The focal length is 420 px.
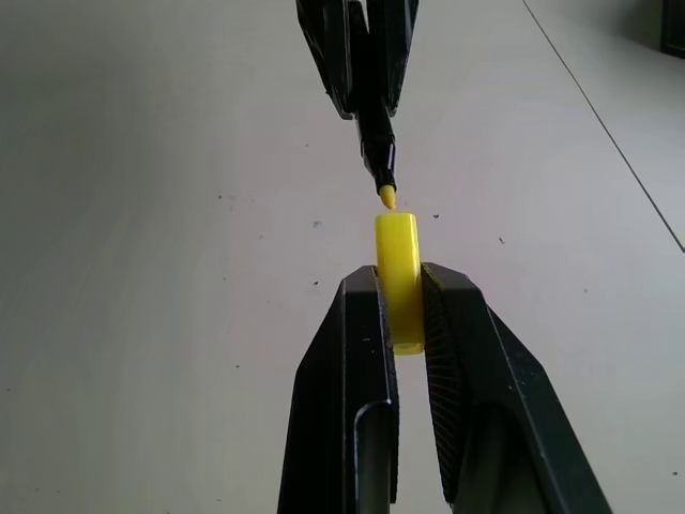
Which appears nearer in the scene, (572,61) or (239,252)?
(239,252)

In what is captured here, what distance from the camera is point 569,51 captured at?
0.340m

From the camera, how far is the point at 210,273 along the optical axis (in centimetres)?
21.3

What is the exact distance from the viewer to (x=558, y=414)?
5.9 centimetres

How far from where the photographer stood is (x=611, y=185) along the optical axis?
268mm

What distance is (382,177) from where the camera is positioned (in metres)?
0.108

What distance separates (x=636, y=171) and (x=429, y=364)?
0.273m

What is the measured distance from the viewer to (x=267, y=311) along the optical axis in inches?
8.03

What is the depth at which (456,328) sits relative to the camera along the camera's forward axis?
0.225 feet

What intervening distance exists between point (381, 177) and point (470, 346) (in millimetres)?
55

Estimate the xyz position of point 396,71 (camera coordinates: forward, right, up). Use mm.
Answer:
(117, 17, 52)

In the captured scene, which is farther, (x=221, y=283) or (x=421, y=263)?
(x=221, y=283)

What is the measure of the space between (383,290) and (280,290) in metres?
0.123

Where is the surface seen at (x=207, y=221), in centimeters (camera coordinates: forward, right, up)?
(22.9, -7.0, 1.9)

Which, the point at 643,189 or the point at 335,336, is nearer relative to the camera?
the point at 335,336

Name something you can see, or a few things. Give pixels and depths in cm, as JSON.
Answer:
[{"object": "cap", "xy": [399, 274], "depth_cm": 9.5}]

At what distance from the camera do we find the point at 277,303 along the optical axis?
0.677ft
